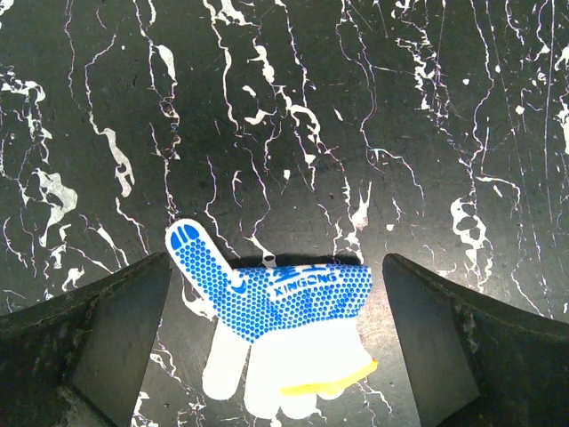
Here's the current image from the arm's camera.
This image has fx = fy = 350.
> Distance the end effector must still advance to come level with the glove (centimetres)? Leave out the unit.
2.7
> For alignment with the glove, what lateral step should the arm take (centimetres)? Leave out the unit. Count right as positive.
1.0
